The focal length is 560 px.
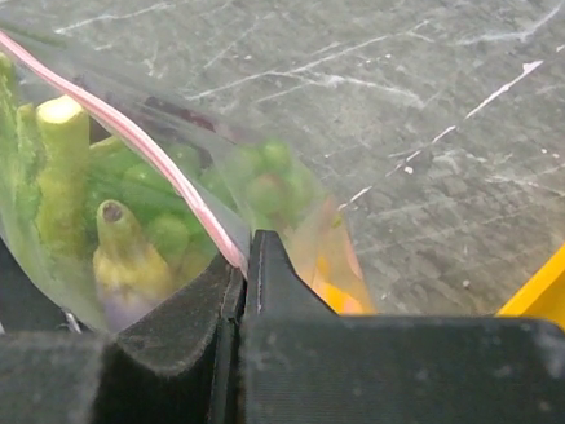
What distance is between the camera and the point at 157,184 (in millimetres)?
191

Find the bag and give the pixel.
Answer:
(290,208)

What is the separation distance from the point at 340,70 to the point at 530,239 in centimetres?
23.9

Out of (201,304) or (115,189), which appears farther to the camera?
(115,189)

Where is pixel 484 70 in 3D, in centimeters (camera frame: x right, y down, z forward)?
(19.7, -13.8, 53.9)

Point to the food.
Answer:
[96, 220]

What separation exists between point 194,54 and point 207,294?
52.9 centimetres

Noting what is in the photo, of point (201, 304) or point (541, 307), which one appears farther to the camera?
point (541, 307)

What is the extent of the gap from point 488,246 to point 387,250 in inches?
3.32

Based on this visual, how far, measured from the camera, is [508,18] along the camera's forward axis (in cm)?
55.8

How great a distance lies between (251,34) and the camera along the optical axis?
58.8 cm

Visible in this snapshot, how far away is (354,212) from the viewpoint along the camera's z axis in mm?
502

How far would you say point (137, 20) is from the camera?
2.015 ft

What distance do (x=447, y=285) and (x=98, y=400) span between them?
462mm

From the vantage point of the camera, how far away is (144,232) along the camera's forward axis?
0.647 feet

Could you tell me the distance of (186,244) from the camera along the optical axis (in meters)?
0.194

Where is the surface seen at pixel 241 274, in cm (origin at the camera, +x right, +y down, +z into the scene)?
(-0.8, 1.2, 11.0)

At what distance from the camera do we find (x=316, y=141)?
20.98 inches

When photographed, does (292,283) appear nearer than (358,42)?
Yes

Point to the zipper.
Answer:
[137,138]
